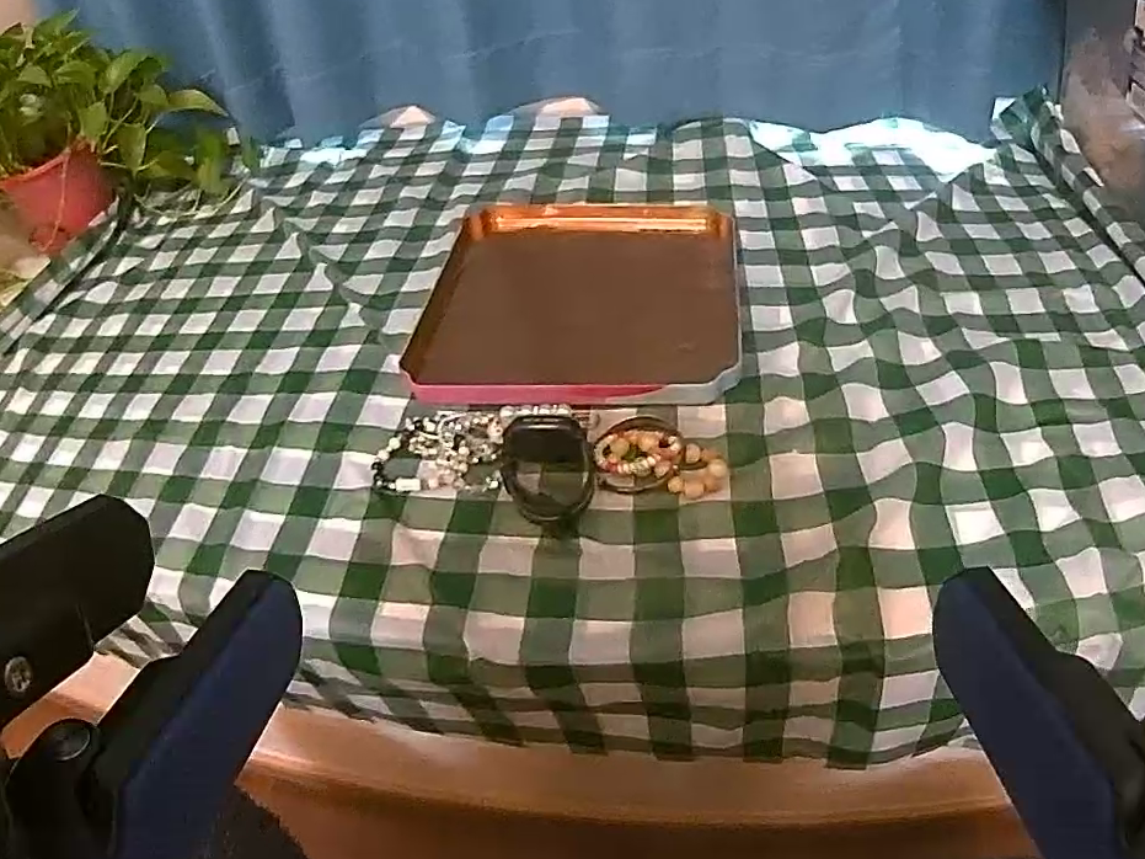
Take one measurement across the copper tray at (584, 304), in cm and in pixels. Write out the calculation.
Physical size: about 25.6 cm
Edge pixels: (427, 305), (738, 305)
Size in the image = 738 - 427 = 311 px
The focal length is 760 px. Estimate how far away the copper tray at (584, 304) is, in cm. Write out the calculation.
Distance = focal length * physical size / size in the image = 760 * 25.6 / 311 = 62.6 cm
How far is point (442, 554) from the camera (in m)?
0.434
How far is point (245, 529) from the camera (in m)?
0.452
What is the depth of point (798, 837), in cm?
70.7
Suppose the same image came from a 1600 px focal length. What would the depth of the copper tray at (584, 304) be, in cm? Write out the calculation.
Distance = focal length * physical size / size in the image = 1600 * 25.6 / 311 = 131.7 cm
